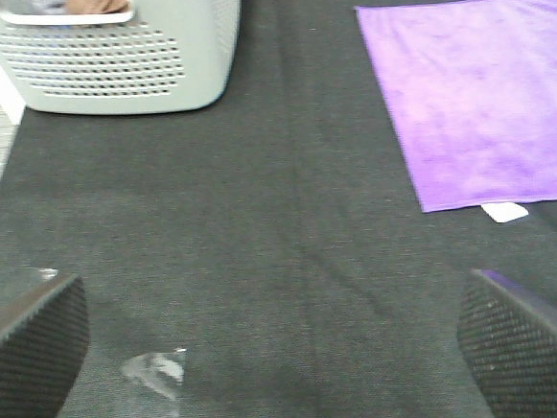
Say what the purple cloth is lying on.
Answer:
a dark grey surface
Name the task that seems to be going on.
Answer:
handling or folding laundry
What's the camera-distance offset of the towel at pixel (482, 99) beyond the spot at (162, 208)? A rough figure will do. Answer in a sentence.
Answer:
The towel at pixel (482, 99) sits 8 cm further back.
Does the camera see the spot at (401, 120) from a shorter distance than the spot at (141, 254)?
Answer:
no
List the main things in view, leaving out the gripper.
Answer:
A light grey basket with items inside, a purple cloth with a white tag, and a dark surface with shiny clear patches.
